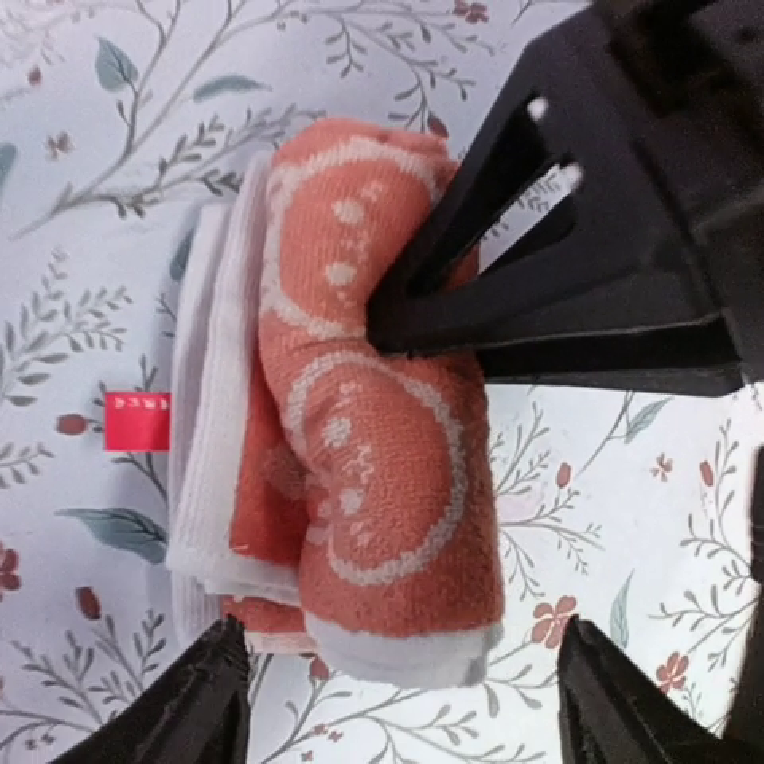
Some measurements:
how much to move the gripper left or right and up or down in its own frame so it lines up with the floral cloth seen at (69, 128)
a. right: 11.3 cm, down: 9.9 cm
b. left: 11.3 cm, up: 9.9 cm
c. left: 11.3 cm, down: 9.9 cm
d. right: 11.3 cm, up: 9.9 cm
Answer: b.
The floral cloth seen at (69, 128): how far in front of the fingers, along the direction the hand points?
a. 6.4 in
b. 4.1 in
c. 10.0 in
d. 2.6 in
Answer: b.
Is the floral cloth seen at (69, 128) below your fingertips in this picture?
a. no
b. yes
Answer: a.
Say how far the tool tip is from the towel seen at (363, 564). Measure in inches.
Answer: 0.7 in
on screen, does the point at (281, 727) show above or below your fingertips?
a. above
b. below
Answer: b.
